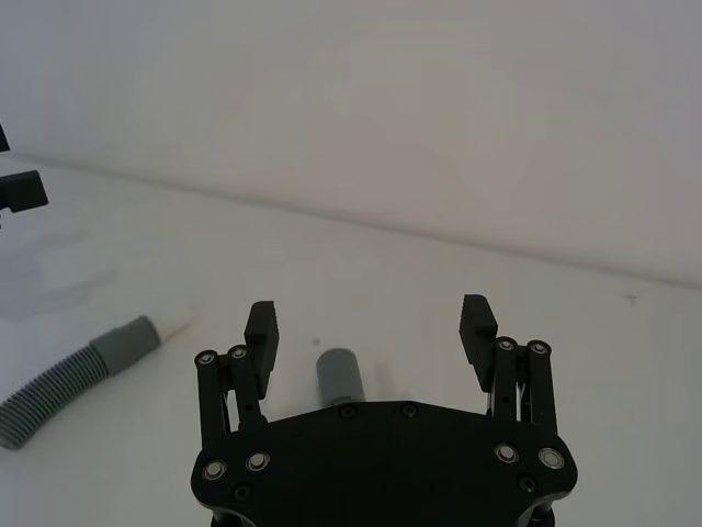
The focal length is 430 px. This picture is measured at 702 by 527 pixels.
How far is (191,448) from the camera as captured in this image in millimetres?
240

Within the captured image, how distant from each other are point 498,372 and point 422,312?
7.21 inches

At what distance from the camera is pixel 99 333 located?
29.9 centimetres

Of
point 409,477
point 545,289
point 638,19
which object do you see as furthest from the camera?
point 545,289

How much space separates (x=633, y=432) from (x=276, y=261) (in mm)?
277

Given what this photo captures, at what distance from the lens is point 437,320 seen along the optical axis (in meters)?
0.322

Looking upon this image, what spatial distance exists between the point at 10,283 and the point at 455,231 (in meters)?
0.374

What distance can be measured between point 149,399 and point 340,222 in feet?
0.748

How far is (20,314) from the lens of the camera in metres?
0.310

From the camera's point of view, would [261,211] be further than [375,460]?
Yes

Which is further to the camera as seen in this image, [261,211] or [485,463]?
[261,211]

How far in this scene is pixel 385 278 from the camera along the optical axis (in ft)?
1.162

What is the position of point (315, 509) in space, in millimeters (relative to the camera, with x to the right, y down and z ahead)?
(-8, 51, 88)

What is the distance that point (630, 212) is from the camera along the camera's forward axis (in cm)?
34.8

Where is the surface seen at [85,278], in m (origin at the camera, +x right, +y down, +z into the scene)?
(-0.214, 0.012, 0.341)

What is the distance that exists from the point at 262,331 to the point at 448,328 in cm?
19.1

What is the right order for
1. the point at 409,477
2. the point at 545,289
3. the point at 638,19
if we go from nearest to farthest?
1. the point at 409,477
2. the point at 638,19
3. the point at 545,289

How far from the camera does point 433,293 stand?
1.125 feet

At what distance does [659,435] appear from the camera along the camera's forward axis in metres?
0.258

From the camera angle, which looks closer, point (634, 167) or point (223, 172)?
point (634, 167)

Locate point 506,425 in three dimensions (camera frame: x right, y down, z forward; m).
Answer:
(0.039, 0.041, 0.108)

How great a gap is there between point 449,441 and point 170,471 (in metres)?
0.188

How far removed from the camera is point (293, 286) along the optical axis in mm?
343
